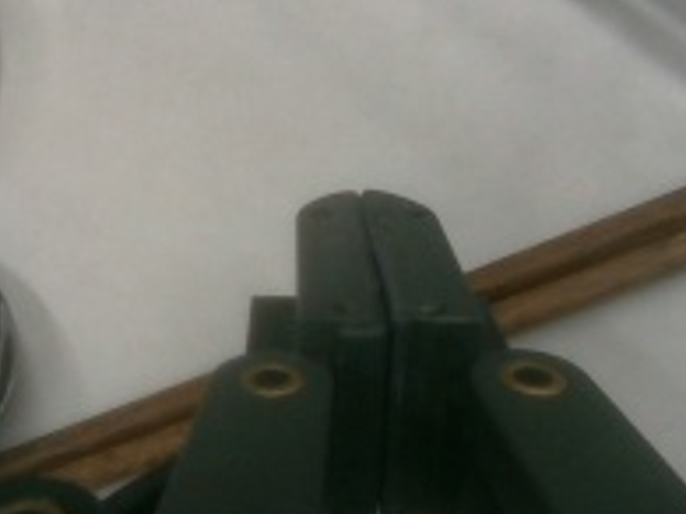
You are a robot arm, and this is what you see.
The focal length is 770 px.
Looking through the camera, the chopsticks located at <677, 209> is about 14 cm away.
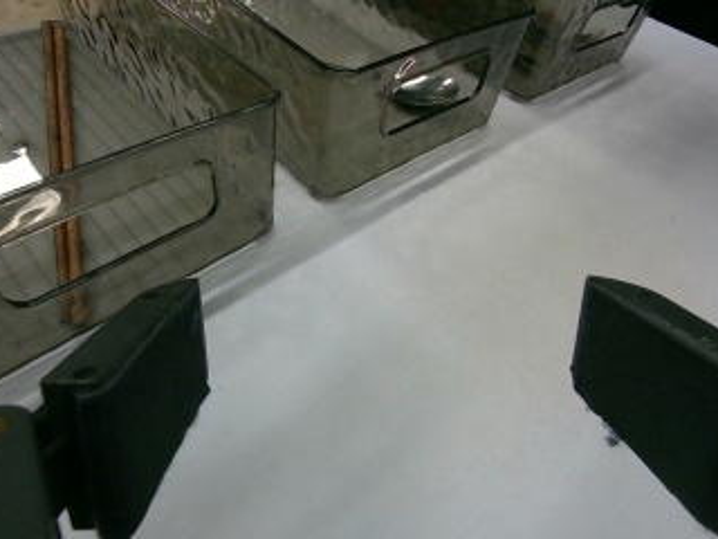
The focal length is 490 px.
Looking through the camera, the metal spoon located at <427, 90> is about 32 cm away.
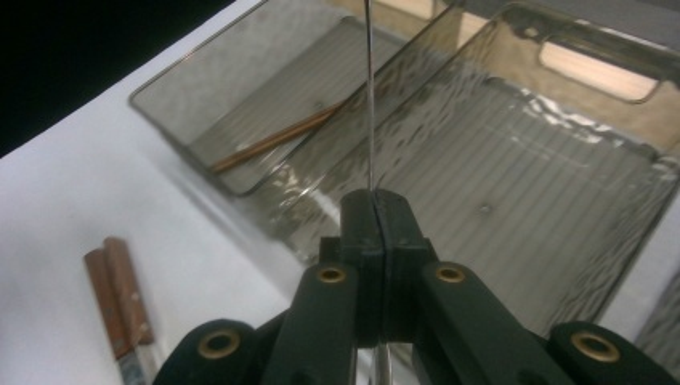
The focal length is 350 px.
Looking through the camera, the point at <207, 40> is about 31 cm away.
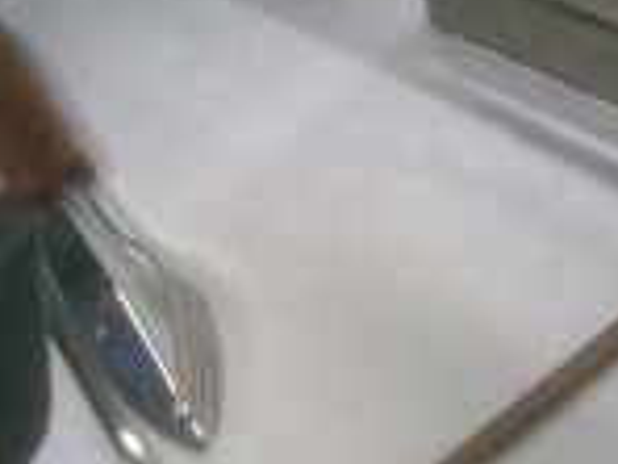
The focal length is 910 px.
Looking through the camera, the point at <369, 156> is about 27 cm away.
